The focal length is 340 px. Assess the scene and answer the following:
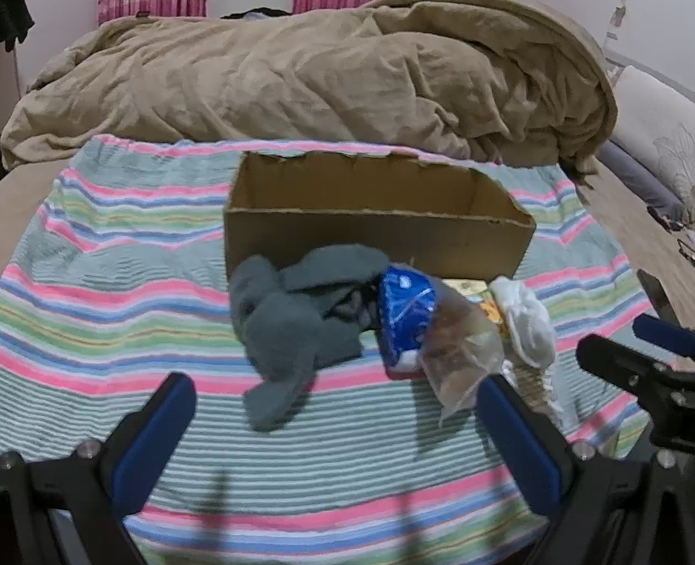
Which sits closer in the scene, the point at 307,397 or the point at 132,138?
the point at 307,397

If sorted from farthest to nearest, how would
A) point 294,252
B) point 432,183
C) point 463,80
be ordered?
point 463,80
point 432,183
point 294,252

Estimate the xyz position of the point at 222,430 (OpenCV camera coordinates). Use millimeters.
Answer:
(-76, 90, 183)

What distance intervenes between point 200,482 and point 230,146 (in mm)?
399

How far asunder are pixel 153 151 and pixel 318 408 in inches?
15.45

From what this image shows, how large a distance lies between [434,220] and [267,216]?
117mm

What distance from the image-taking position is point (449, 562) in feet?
0.509

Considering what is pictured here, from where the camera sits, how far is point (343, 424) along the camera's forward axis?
0.200 metres

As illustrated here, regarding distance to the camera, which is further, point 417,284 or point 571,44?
point 571,44

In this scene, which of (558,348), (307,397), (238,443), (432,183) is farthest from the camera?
(432,183)

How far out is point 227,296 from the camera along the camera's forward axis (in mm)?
253

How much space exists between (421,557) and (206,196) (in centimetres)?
40.0

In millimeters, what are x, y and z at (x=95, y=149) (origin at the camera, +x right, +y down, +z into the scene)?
(-326, -174, 328)

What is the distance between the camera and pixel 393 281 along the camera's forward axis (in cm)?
23.8

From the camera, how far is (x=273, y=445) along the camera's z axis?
185mm

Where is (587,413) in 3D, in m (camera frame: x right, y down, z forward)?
(0.220, 0.118, 0.236)

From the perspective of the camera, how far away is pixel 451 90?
0.466 meters

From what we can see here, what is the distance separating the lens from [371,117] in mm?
456

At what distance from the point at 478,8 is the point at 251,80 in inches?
15.85

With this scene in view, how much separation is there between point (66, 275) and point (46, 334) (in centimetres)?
6.8

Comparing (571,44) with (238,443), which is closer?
(238,443)

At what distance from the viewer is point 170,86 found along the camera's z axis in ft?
1.392

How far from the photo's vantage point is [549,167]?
1.672 ft
